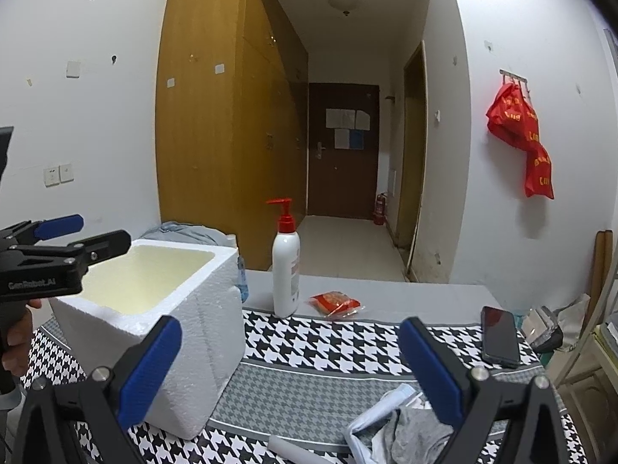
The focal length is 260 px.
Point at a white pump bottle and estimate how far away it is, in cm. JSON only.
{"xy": [286, 268], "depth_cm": 41.1}
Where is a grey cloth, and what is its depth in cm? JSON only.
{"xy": [415, 439], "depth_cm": 17.8}
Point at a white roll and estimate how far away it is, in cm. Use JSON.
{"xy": [317, 462], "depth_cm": 18.2}
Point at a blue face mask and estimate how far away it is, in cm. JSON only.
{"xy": [368, 421], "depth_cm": 20.1}
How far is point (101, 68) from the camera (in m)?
0.881
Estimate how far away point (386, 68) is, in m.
3.022
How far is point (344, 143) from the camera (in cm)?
357.5
